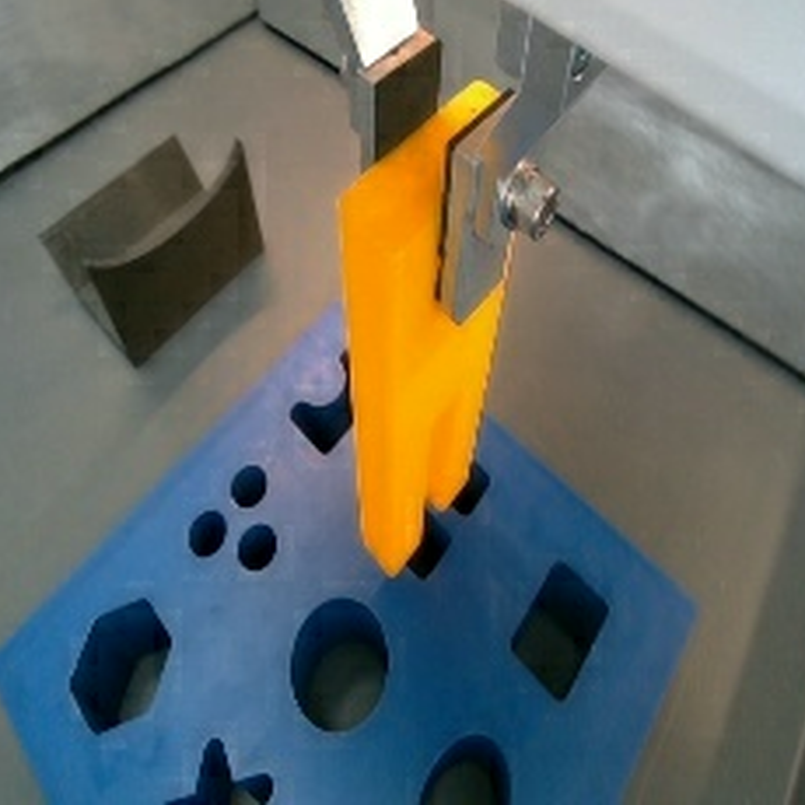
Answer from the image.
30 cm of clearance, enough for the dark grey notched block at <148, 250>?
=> Yes
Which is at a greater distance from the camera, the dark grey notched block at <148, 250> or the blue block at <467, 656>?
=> The dark grey notched block
